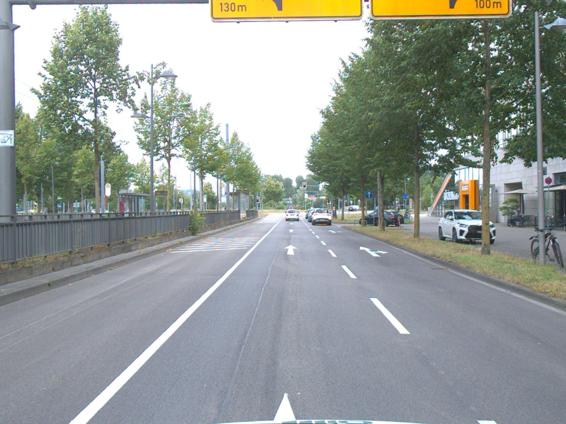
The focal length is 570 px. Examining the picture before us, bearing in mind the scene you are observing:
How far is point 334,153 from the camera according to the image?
1759 inches

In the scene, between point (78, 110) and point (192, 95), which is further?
point (192, 95)

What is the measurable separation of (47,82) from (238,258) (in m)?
7.31

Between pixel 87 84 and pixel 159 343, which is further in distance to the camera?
pixel 87 84

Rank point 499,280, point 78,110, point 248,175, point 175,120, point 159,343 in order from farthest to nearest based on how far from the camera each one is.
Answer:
point 248,175 → point 175,120 → point 78,110 → point 499,280 → point 159,343

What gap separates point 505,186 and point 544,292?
43.3 meters

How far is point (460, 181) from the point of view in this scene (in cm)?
6233

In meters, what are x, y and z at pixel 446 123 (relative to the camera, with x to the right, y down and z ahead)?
(7.21, -3.71, 24.96)

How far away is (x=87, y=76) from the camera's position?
54.4 ft

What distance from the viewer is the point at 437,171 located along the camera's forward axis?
26711 mm

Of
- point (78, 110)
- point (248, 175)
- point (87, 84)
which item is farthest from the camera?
point (248, 175)

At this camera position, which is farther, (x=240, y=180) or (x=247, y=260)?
(x=240, y=180)

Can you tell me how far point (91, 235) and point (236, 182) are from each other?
41.8m

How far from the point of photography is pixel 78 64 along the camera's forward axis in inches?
677

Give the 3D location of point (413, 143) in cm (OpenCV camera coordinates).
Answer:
(639, -323, 2787)

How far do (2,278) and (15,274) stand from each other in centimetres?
39

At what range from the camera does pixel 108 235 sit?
654 inches

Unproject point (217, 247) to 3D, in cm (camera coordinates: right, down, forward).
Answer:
(-262, 135, 2276)

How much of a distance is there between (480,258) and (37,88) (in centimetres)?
1326

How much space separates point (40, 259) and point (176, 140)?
1635 cm

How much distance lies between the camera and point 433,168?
88.1 ft

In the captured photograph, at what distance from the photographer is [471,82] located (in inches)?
703

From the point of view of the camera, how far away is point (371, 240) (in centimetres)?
2860
